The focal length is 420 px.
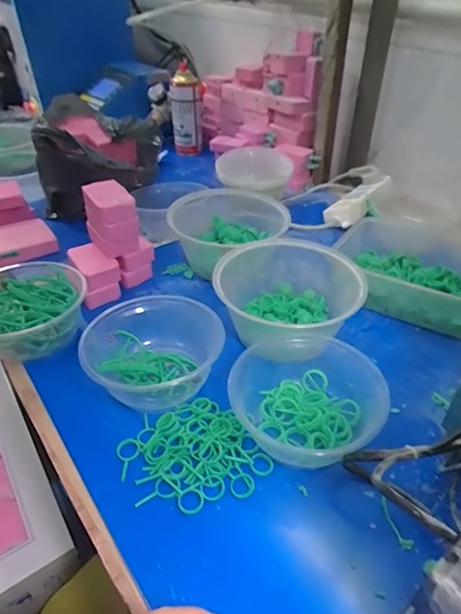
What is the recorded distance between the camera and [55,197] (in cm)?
74.5

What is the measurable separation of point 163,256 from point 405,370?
1.246 feet

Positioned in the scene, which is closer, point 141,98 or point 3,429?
point 3,429

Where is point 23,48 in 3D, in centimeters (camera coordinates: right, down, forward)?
(-45.7, -57.5, 97.3)

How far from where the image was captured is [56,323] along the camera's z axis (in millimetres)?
447

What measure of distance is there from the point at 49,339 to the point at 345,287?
347mm

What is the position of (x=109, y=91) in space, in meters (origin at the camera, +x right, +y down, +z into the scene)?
(-0.275, -0.493, 0.987)

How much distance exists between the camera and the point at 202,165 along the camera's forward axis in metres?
0.957

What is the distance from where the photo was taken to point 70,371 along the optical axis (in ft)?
1.519

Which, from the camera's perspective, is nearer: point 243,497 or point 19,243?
point 243,497

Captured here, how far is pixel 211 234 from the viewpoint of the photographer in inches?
25.53

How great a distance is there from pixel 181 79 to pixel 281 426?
813mm

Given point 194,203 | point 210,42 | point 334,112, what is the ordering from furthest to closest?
point 210,42, point 334,112, point 194,203

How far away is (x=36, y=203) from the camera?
80.5 centimetres

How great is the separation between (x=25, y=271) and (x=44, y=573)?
33.2 centimetres

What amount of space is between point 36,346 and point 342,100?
673mm

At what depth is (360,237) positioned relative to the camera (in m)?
0.619

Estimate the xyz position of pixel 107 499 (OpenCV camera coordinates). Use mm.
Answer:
(-99, 158, 348)

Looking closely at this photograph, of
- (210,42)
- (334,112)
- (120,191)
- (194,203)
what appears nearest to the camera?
(120,191)

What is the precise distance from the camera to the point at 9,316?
1.468ft

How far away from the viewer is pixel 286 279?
552 millimetres

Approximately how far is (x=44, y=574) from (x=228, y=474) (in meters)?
0.259

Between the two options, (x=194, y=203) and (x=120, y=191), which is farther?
(x=194, y=203)
